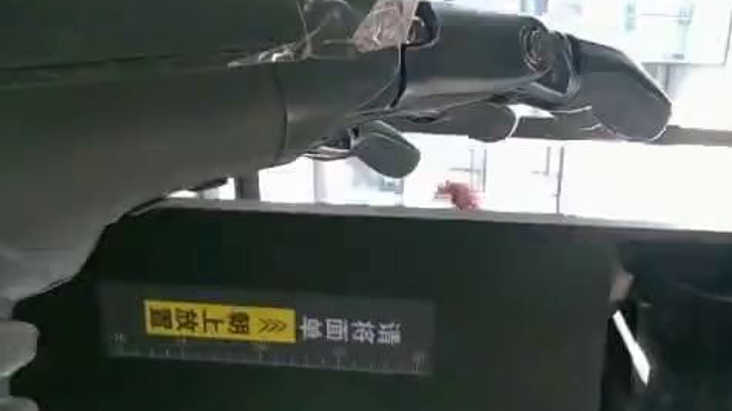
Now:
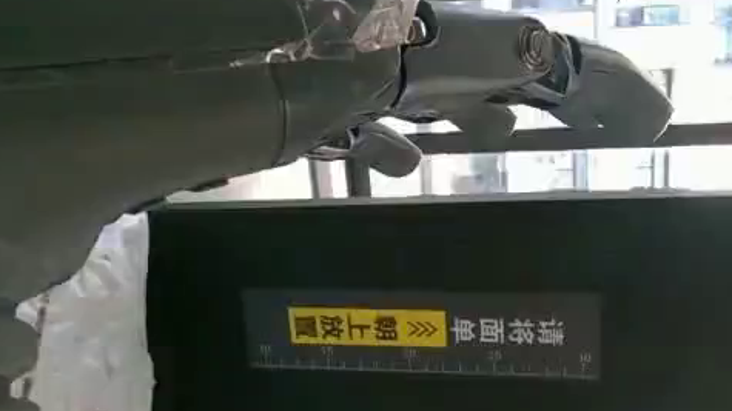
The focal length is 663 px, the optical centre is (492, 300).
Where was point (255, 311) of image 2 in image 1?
[110, 303]
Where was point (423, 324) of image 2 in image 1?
[273, 320]
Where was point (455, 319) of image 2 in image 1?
[304, 318]
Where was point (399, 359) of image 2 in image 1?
[251, 352]
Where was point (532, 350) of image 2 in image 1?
[372, 348]
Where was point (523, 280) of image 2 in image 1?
[366, 287]
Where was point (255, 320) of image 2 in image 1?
[110, 311]
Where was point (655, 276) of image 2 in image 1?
[482, 289]
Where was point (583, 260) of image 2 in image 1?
[420, 272]
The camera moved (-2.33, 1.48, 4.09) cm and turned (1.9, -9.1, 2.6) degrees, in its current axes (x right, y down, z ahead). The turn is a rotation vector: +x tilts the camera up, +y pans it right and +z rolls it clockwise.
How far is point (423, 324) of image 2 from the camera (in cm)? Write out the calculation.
In image 1: (273, 320)
Lens distortion: small
Without the rotation = (273, 320) rotated by (-1.9, 9.1, -2.6) degrees = (386, 348)
Disparity in x = 386 - 423 = -37 px
Pixels from centre = 386 - 492 = -106 px
Depth = (focal length · move right - pixels from centre · move ahead) / disparity = (663 · (-2.33) - (-106) · 4.09) / (-37) = (-1544.79 - (-433.54)) / (-37) = -1111.25 / (-37) = 30.0 cm
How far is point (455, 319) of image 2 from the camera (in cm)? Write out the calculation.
In image 1: (304, 318)
Lens distortion: small
Without the rotation = (304, 318) rotated by (-1.9, 9.1, -2.6) degrees = (415, 345)
Disparity in x = 415 - 455 = -40 px
Pixels from centre = 415 - 492 = -77 px
Depth = (focal length · move right - pixels from centre · move ahead) / disparity = (663 · (-2.33) - (-77) · 4.09) / (-40) = (-1544.79 - (-314.93)) / (-40) = -1229.86 / (-40) = 30.7 cm
